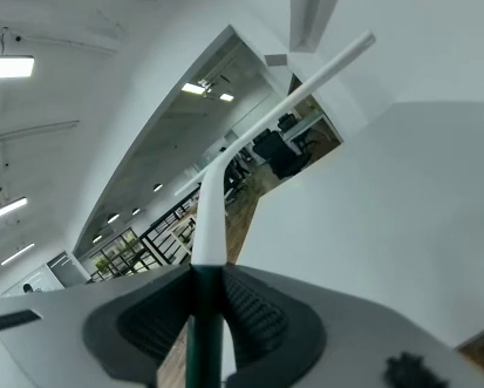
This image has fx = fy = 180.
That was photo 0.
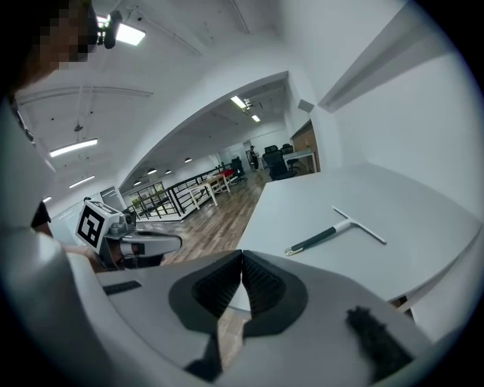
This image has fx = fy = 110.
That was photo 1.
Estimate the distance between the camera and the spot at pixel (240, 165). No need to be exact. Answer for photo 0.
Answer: about 18 feet
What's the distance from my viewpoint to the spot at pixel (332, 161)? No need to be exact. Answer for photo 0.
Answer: about 3 feet
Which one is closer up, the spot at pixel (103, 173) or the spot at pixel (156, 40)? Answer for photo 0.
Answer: the spot at pixel (156, 40)
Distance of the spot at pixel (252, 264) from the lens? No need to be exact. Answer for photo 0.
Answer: about 2 feet
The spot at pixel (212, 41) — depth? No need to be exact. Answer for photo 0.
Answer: about 5 feet
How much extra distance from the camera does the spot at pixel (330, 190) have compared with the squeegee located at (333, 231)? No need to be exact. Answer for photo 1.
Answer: about 1 foot
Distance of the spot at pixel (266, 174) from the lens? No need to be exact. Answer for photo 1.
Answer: about 17 feet
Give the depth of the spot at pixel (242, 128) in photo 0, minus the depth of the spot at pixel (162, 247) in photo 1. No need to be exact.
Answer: 16 feet
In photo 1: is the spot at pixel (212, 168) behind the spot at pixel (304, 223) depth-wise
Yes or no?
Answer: yes
